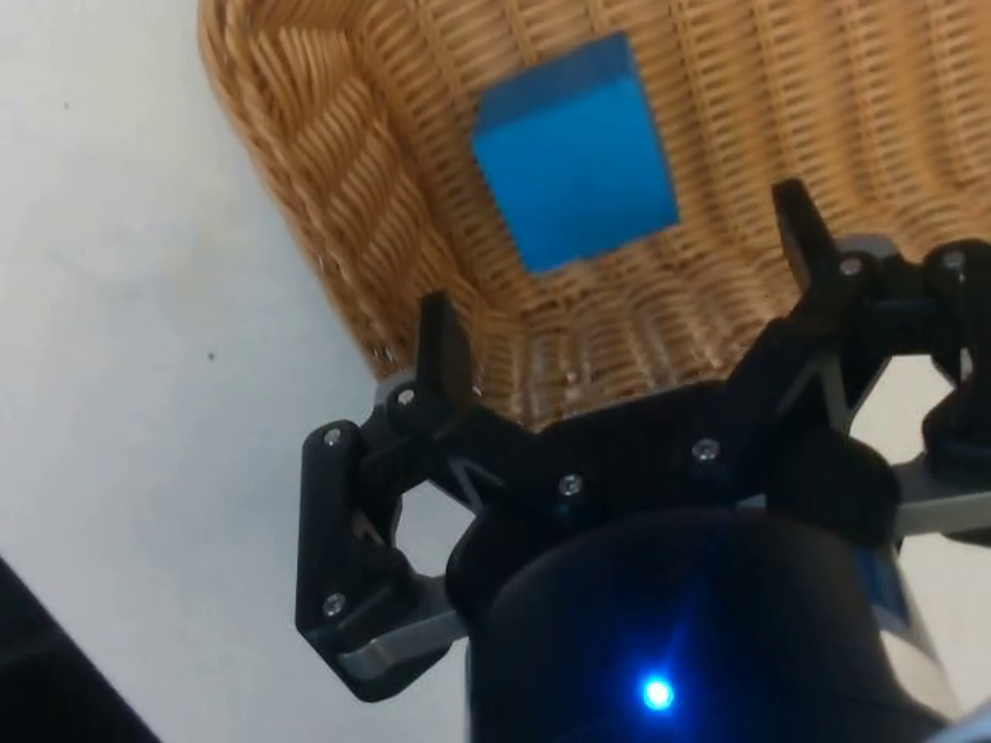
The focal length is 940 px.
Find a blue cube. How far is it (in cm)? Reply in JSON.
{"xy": [575, 154], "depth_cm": 27.1}
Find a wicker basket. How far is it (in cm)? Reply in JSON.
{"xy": [356, 262], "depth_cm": 30.9}
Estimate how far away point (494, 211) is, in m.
0.343
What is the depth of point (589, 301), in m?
0.361
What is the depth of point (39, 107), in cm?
34.3
